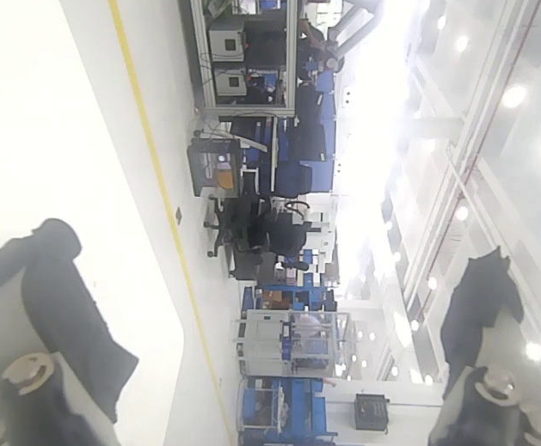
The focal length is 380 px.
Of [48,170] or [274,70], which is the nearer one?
[48,170]

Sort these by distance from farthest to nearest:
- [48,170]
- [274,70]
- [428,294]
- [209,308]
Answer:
[428,294], [209,308], [274,70], [48,170]

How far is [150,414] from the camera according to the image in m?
0.733

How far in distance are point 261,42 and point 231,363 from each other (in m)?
4.074

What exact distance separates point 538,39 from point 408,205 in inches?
120.37

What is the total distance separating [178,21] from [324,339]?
14.818ft

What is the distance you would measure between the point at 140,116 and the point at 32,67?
2.084 metres

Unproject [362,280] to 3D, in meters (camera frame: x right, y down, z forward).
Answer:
(1.686, 1.087, 6.846)

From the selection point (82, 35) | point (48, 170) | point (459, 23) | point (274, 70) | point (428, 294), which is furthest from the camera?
point (428, 294)

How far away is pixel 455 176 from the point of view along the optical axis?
5.939 meters

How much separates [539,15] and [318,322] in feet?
15.222

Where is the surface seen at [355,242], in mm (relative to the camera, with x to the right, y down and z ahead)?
(1507, 387, 6656)

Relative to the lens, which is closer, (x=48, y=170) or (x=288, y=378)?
(x=48, y=170)

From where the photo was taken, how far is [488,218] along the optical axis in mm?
5413

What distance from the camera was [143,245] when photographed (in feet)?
2.289

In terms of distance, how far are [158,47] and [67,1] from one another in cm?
103.5

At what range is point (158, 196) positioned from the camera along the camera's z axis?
2.655 meters

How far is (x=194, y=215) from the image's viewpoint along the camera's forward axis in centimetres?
351.9

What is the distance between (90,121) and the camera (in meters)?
0.522

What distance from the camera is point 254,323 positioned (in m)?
5.672

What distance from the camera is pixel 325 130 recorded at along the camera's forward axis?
3671 millimetres

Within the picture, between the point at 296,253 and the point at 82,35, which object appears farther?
the point at 296,253

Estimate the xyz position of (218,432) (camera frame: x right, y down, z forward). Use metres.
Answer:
(-0.636, 2.640, 4.609)
